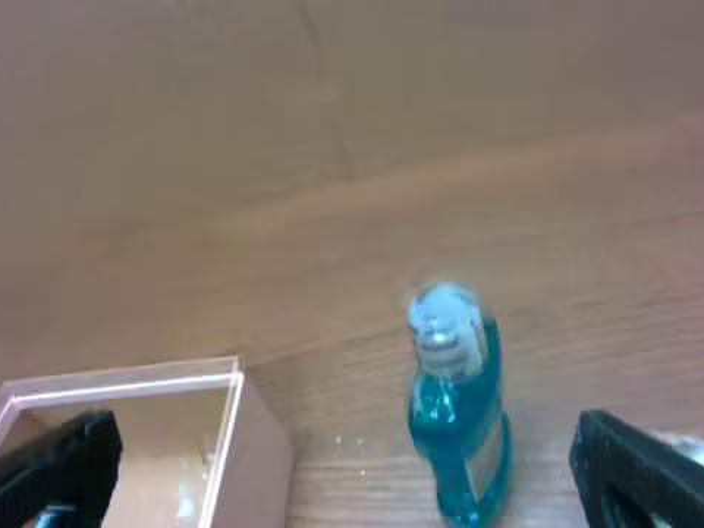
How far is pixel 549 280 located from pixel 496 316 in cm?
5.7

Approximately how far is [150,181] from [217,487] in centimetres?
49.8

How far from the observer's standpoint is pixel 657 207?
1.425ft

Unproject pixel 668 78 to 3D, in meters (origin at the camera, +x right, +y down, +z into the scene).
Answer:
(0.341, -0.201, 0.518)

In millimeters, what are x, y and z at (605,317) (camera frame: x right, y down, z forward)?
(195, 41, 370)

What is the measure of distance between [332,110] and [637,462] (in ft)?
1.745

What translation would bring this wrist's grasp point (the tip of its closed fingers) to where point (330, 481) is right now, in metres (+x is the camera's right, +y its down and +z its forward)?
(-0.012, 0.119, 0.239)

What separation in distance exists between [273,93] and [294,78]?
3.1cm

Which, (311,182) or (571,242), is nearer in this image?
(571,242)

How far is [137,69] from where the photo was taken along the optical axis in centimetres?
52.9

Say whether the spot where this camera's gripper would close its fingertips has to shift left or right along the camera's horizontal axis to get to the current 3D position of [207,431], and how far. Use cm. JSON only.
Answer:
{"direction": "left", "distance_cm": 11.0}

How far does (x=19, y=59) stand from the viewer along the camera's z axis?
1.713 ft

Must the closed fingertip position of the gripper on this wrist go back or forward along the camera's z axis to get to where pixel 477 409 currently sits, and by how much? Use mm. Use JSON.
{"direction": "forward", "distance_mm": 114}

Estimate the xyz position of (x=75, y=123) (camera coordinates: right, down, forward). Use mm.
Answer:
(-344, -175, 579)

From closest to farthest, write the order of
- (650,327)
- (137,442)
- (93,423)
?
(93,423) → (650,327) → (137,442)

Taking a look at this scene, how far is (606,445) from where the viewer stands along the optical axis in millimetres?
83

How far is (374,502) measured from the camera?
317 millimetres

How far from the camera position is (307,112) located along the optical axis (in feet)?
1.835

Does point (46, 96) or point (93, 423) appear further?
point (46, 96)

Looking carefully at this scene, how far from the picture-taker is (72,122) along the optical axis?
577mm

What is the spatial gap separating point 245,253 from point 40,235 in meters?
0.395

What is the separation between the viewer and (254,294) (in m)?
0.493

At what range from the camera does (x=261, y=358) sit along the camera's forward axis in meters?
0.430

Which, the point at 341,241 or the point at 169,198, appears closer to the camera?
the point at 341,241

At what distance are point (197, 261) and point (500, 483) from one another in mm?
412

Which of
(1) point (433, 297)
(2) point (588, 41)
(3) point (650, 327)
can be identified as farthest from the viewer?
(2) point (588, 41)

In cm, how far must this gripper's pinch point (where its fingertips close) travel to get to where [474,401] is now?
12.8
